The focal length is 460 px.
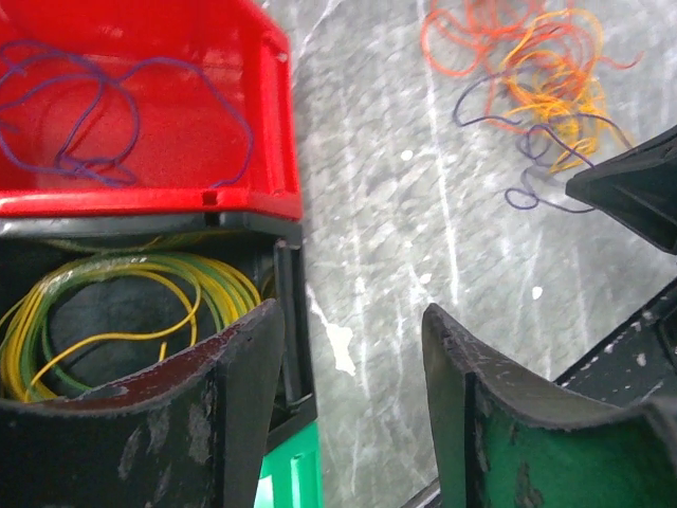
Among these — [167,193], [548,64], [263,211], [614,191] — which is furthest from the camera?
[548,64]

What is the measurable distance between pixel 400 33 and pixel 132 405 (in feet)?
1.169

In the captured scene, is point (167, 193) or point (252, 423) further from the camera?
point (167, 193)

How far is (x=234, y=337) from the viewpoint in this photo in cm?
11.1

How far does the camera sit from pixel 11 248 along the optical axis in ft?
0.790

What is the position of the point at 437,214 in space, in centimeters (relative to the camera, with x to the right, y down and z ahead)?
(7.7, -3.1, 35.2)

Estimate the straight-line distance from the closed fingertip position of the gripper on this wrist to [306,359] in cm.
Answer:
13.6

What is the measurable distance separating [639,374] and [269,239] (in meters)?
0.366

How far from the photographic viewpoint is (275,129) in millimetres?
279

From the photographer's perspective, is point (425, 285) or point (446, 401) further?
point (425, 285)

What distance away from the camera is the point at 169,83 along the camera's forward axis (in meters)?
0.298

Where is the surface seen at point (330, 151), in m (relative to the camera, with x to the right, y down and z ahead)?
(-0.005, -0.073, 0.330)

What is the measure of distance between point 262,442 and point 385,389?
21.4cm

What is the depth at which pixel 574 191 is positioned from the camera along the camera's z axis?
0.299 metres

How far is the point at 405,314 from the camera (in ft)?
1.104

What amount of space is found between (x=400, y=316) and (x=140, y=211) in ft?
0.637

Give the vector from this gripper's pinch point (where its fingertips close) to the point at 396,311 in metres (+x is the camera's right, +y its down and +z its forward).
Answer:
(0.038, 0.024, 0.185)

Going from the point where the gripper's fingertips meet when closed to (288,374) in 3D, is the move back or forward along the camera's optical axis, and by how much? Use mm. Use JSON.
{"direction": "forward", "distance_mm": 113}

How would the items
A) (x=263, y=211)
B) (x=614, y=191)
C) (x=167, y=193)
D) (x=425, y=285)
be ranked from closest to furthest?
(x=167, y=193) → (x=263, y=211) → (x=614, y=191) → (x=425, y=285)

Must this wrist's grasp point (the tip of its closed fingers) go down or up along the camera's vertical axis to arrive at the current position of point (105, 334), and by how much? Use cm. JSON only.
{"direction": "down", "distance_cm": 2.6}

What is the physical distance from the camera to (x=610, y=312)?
1.309ft

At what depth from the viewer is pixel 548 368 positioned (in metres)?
0.372

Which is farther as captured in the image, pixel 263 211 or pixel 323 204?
pixel 323 204

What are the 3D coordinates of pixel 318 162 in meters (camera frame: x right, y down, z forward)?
(-0.013, -0.065, 0.326)

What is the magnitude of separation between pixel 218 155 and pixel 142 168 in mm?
46

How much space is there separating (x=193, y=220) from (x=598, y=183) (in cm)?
24.4

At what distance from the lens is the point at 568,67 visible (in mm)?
406
